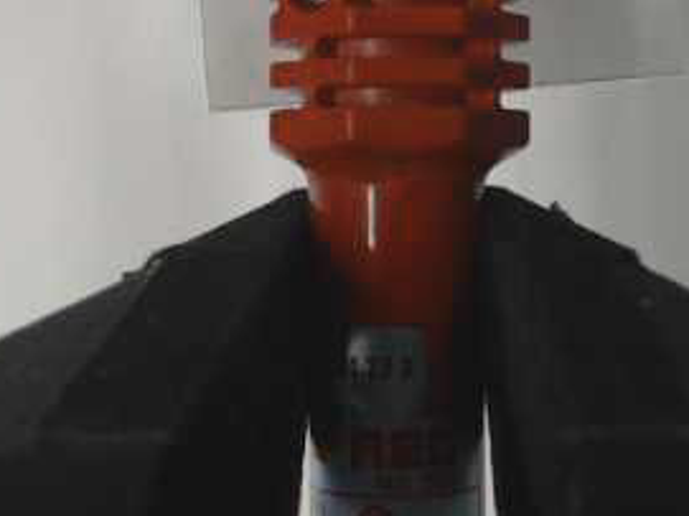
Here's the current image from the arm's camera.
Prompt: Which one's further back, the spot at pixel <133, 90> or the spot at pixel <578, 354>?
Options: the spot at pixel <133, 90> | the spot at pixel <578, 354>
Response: the spot at pixel <133, 90>

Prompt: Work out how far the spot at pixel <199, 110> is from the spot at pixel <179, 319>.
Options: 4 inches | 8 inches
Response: 4 inches

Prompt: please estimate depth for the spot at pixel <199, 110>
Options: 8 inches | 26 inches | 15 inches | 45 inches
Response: 8 inches

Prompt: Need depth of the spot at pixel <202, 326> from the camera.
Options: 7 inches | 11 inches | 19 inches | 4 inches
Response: 4 inches

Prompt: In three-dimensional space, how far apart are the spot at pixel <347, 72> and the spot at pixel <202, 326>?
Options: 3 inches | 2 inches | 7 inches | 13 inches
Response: 2 inches

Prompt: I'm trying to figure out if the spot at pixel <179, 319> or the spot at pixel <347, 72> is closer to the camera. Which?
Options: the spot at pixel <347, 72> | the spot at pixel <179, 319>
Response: the spot at pixel <179, 319>

